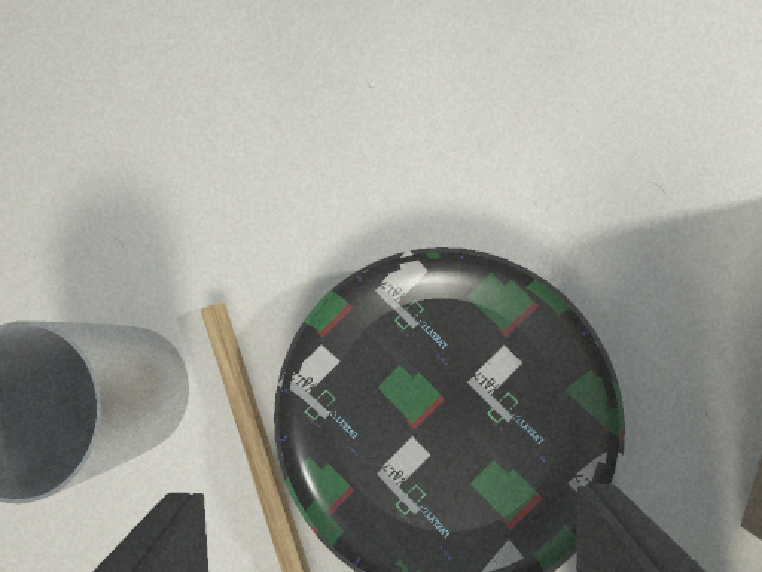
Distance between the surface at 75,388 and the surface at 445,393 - 173 mm
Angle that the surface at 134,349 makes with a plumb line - 2°
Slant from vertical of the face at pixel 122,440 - 1°
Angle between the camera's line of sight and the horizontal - 81°
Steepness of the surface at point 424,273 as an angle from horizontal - 32°
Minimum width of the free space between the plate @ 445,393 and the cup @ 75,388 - 47 mm
